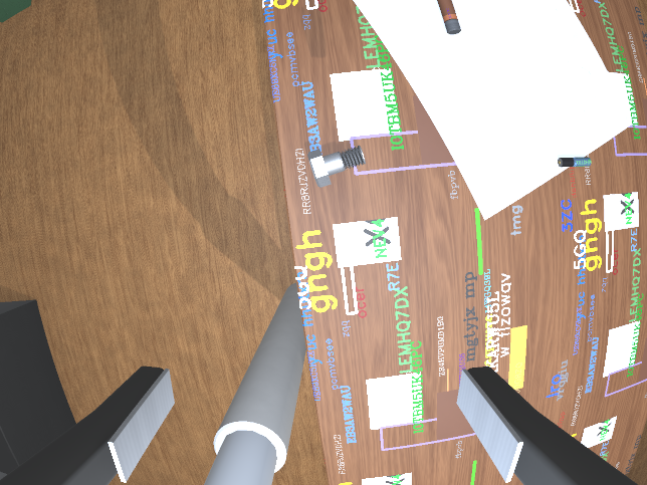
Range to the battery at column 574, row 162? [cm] Roughly 34.8 cm from the viewpoint.
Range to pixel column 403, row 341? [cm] Roughly 39.1 cm from the viewpoint.
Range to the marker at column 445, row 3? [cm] Roughly 32.7 cm from the viewpoint.
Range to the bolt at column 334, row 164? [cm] Roughly 34.4 cm from the viewpoint.
